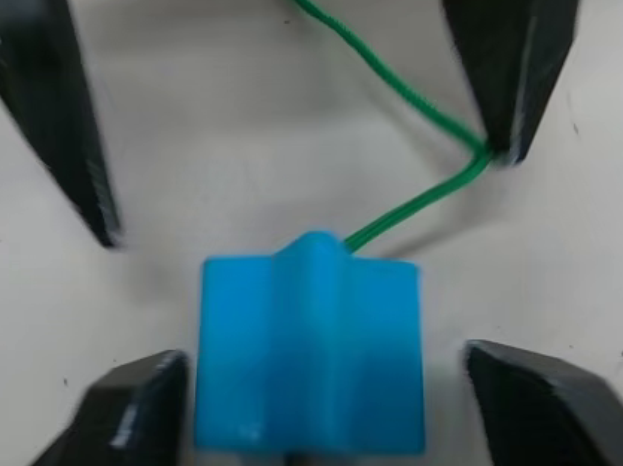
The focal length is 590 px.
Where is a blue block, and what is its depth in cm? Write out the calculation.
Position in the image: (309, 337)
Edges: (310, 233), (310, 453)
Size in pixels = 453 - 233 = 220 px
Real size ~ 3.3 cm
Distance from the camera = focal length * real size / size in pixels = 590 * 3.3 / 220 = 8.8 cm
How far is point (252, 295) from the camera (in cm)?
9.3
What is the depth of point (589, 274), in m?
0.107
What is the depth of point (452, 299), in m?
0.106
